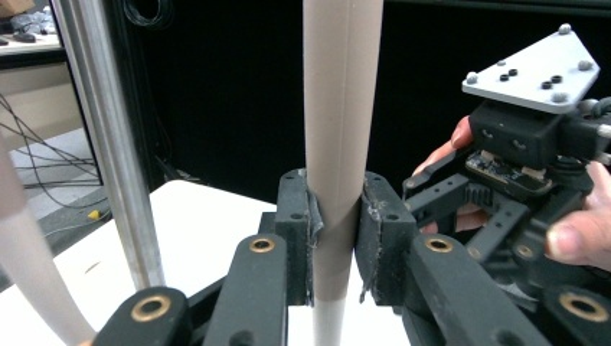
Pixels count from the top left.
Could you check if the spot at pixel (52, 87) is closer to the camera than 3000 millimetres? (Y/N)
Y
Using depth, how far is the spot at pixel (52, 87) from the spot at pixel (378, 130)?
1428 millimetres
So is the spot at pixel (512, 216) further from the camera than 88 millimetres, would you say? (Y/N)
Y
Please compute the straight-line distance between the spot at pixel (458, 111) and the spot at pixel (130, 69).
1207 millimetres
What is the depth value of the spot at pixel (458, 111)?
1025 millimetres
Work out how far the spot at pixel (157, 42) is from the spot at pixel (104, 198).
848 millimetres
